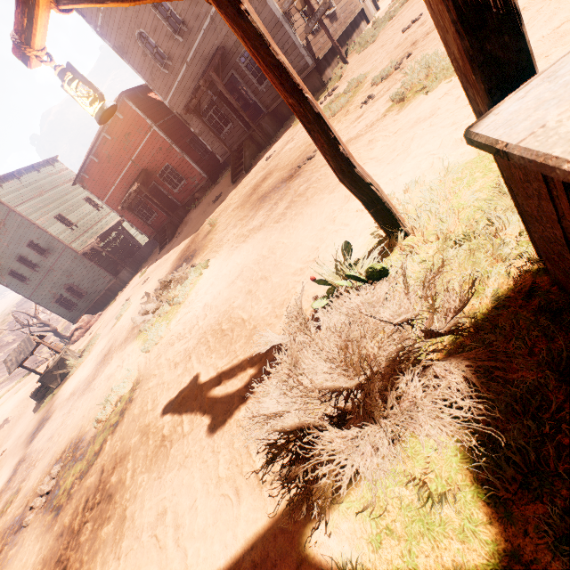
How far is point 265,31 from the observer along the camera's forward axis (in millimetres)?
1748

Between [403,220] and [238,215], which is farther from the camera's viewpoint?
[238,215]

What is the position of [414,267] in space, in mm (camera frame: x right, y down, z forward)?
(969, -130, 2131)

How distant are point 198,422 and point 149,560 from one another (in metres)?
1.04

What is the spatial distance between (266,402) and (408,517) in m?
0.87

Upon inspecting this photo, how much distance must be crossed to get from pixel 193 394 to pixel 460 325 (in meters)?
2.96

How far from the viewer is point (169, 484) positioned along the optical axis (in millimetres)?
2643

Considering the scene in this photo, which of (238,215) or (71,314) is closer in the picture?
(238,215)

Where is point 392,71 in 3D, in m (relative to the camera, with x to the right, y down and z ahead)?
(2.35, -4.68, 6.25)

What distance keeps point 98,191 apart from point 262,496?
24.7 metres

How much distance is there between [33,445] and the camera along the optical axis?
8.42m

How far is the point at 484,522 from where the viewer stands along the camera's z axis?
1.09 metres

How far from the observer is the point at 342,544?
1.37 meters

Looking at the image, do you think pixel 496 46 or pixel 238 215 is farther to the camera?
pixel 238 215

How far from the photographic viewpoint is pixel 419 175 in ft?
9.68

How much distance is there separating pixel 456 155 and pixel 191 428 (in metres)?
3.76

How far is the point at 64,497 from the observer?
421 cm

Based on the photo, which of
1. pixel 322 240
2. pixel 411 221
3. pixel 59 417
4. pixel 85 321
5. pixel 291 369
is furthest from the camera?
pixel 85 321

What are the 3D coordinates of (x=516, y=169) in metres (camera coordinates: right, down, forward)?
(0.84, -0.42, 1.04)

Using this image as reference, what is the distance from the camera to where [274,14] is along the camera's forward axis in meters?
10.9

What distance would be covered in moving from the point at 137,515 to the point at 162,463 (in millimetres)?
432

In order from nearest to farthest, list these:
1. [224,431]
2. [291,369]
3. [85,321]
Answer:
[291,369], [224,431], [85,321]

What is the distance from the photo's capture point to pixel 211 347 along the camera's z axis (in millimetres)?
3863
